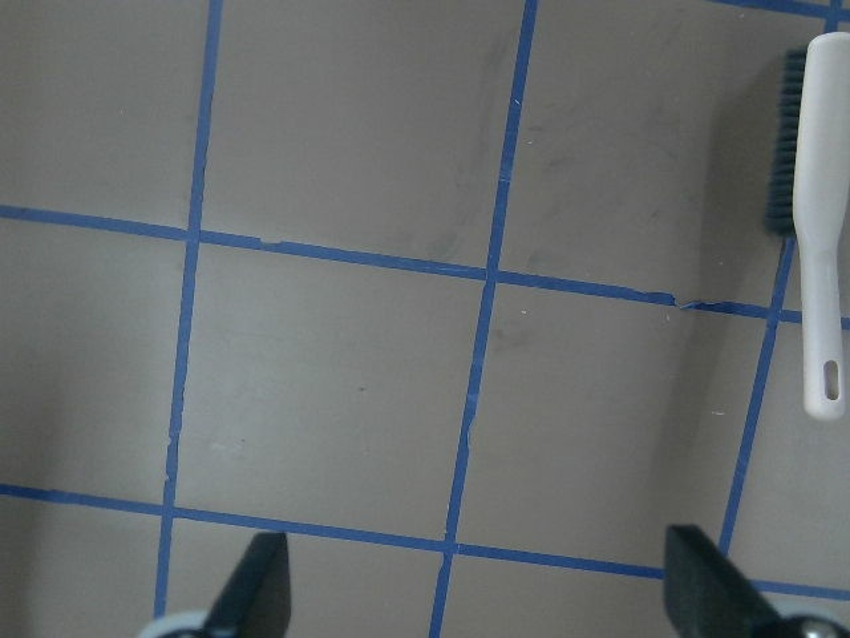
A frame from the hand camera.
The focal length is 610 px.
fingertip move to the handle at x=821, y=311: right 26.8 cm, up 3.7 cm, forward 28.1 cm
